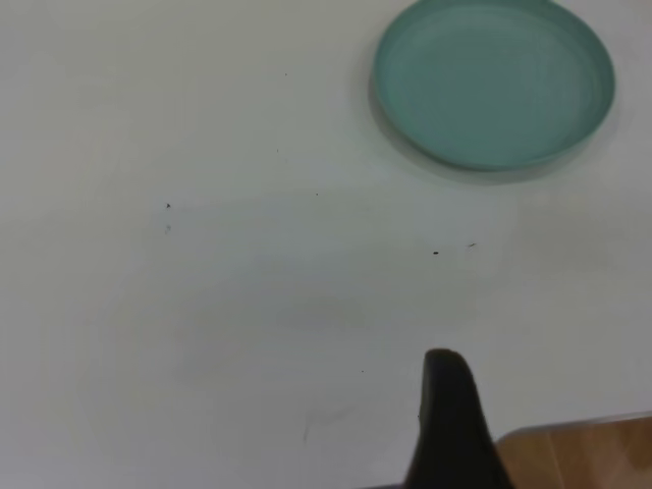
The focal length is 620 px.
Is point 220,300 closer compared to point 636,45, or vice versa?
point 220,300

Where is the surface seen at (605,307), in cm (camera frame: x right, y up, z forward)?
(19.3, -3.9, 44.6)

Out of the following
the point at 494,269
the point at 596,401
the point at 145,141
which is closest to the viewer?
the point at 596,401

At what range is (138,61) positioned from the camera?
56.2 cm

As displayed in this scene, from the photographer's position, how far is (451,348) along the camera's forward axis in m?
0.43

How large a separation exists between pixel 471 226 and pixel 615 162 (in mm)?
132

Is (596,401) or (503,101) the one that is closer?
(596,401)

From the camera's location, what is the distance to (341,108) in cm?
53.4

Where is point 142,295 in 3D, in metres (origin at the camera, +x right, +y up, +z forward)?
(-0.140, -0.032, 0.459)

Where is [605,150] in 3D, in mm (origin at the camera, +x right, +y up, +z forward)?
(219, 82, 506)

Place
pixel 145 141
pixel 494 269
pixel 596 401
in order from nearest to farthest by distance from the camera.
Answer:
pixel 596 401
pixel 494 269
pixel 145 141

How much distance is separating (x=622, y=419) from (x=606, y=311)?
2.97 inches

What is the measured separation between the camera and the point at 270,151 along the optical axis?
0.52 m

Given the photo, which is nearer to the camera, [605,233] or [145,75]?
[605,233]

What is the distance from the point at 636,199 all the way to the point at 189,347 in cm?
35.4

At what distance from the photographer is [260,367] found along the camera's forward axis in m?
0.43

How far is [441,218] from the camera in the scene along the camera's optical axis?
48.2 centimetres

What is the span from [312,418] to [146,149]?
0.861ft

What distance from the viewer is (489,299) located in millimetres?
450

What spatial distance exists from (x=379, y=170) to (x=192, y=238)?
0.518ft

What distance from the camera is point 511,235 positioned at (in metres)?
0.47

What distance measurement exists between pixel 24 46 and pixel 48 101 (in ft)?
0.24

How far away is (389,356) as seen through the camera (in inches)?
17.05
